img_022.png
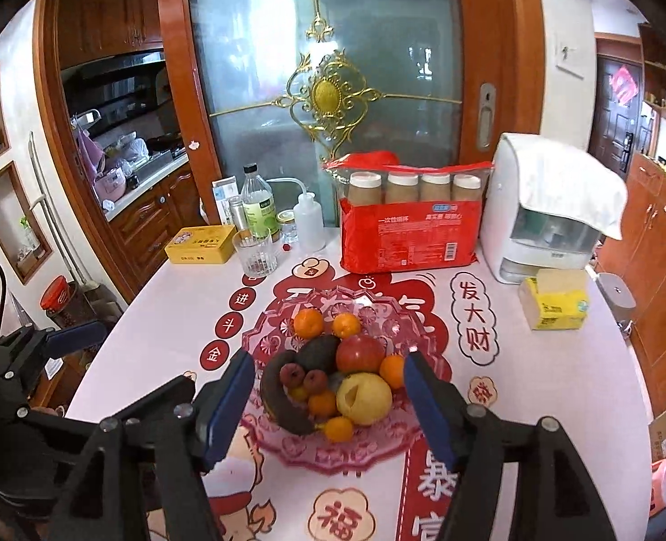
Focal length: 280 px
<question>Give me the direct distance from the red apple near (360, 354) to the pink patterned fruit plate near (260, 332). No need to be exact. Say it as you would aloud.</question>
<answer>one hundred forty-eight millimetres</answer>
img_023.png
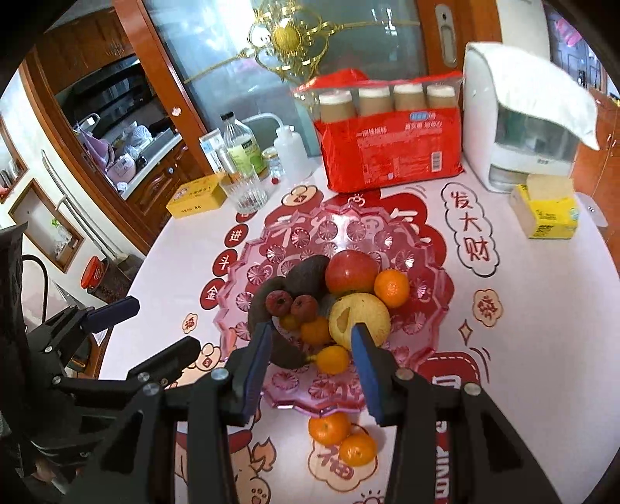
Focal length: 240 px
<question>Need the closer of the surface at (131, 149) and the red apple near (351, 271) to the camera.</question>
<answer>the red apple near (351, 271)</answer>
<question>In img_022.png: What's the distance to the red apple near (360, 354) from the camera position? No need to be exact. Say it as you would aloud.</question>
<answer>three hundred forty-six millimetres</answer>
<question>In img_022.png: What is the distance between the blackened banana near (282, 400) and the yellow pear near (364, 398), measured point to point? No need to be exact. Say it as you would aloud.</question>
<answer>one hundred millimetres</answer>
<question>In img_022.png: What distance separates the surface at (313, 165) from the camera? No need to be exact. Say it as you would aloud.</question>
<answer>six hundred forty-two millimetres</answer>
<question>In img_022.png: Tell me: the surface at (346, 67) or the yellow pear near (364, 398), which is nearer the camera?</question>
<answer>the yellow pear near (364, 398)</answer>
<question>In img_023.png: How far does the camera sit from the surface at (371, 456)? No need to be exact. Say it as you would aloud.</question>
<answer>one hundred seventy-eight millimetres</answer>
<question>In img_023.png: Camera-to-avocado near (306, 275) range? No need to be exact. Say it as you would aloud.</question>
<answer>two hundred ninety-nine millimetres</answer>
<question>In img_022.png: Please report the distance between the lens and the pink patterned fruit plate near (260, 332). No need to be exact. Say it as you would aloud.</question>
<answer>three hundred eighty-four millimetres</answer>
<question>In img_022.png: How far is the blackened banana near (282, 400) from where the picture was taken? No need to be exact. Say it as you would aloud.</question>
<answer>three hundred seven millimetres</answer>
